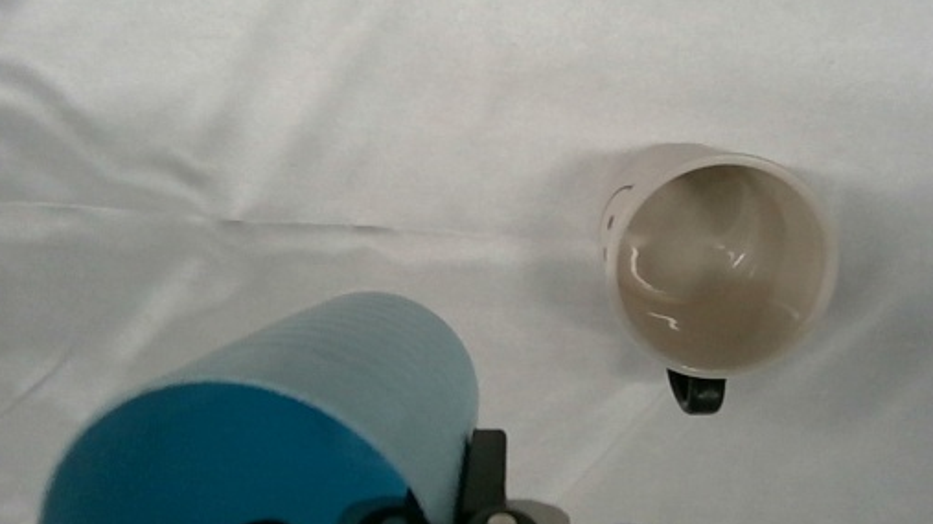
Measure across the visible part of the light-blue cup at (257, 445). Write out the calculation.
Real size ≈ 8.5 cm
Opposite edges: (58, 468), (473, 421)
Apparent size = √((473 - 58)² + (468 - 421)²) = 418 px
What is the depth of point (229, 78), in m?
0.362
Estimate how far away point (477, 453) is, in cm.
14.8
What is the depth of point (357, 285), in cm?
38.4
